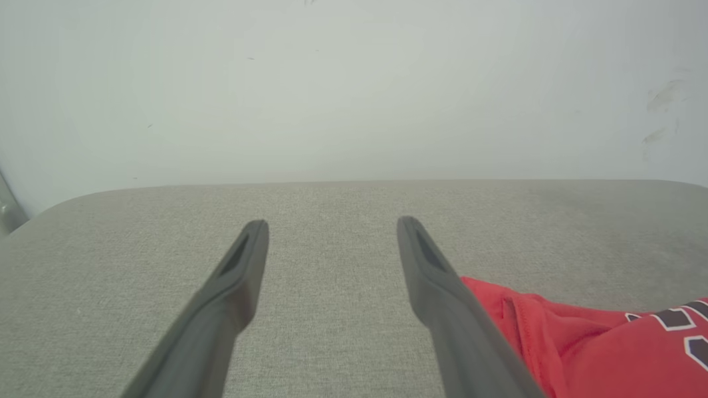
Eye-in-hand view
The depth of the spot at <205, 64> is 23 in.
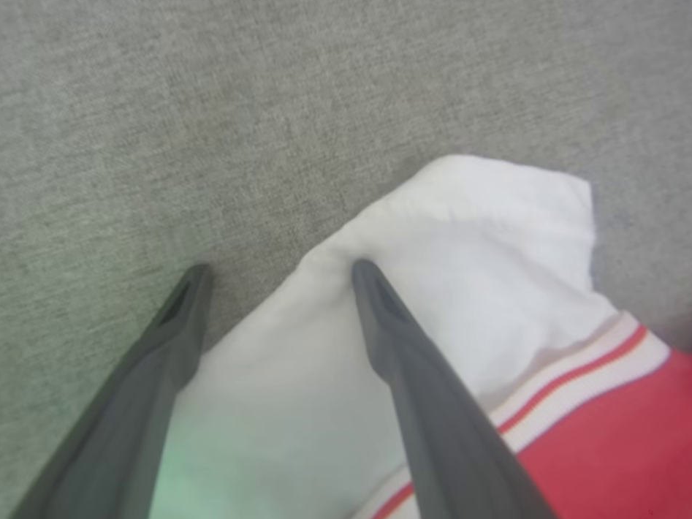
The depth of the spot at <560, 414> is 4 in.
